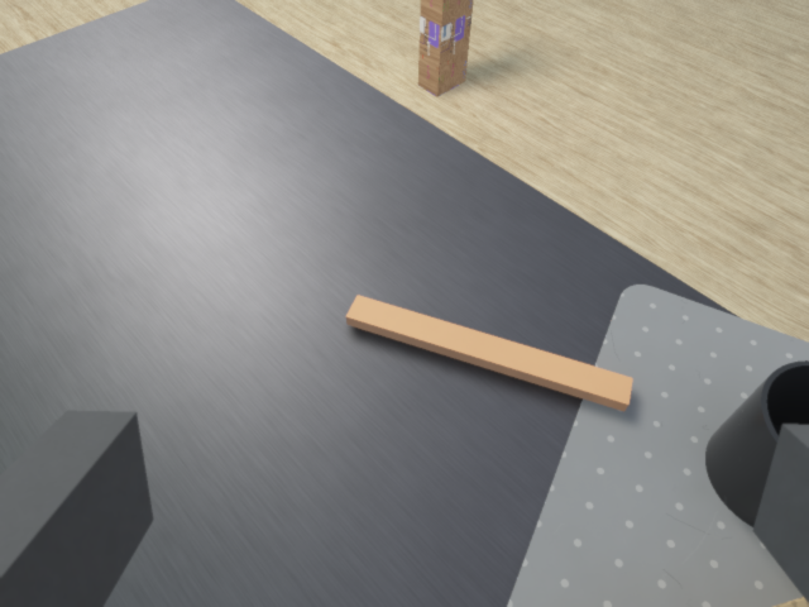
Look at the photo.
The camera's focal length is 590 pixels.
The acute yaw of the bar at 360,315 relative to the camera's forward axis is 70 degrees.
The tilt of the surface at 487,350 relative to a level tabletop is 0 degrees.
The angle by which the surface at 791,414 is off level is 90 degrees.
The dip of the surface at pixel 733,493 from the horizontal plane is 90 degrees.
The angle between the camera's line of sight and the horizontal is 53 degrees.
